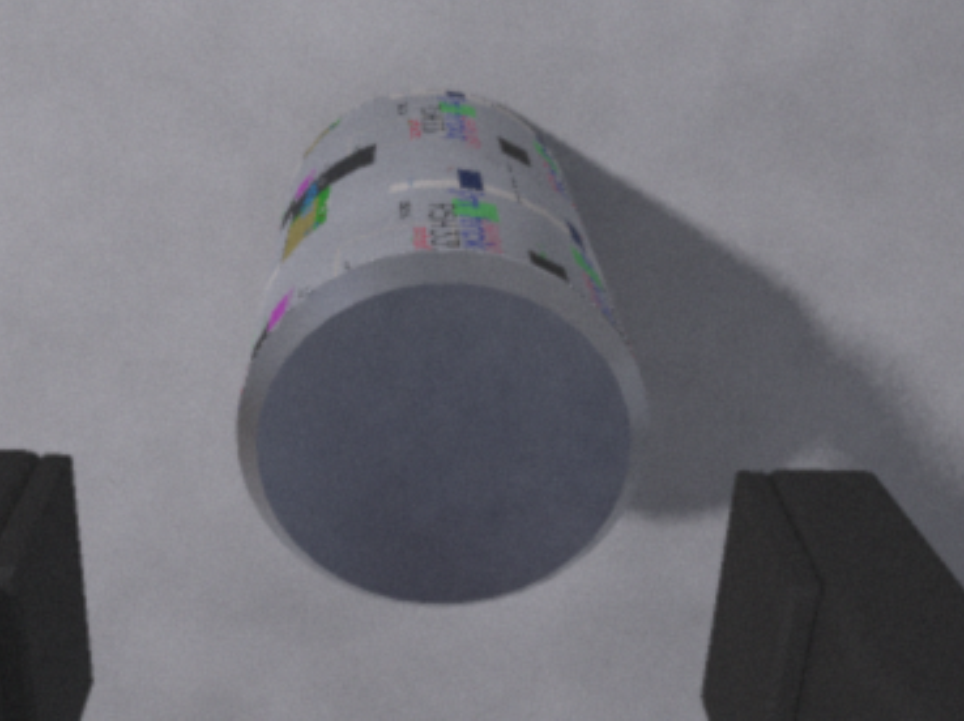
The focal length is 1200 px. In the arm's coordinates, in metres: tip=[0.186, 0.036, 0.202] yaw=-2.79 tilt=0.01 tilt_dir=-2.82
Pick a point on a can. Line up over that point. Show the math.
Can: at (437, 361)
Spot straight below the gripper: (395, 31)
Error right in the image ≈ 0.008 m
Error up in the image ≈ -0.032 m
Image right, in the arm's axes = (cos(yaw), sin(yaw)) = (cos(-2.79), sin(-2.79)) = (-0.939, -0.344)
Image up, in the arm's axes = (-sin(yaw), cos(yaw)) = (0.344, -0.939)
Move = error right × image right + error up × image up = 0.008 × (-0.939, -0.344) + (-0.032) × (0.344, -0.939) = (-0.019, 0.027) m
Goal = tip + move = (0.186, 0.036) + (-0.019, 0.027) = (0.167, 0.063) m
Distance to move = √((-0.019)² + 0.027²) = 0.033 m
Lined up before moving (within 0.02 m)? 0.033 ≥ 0.02, so no
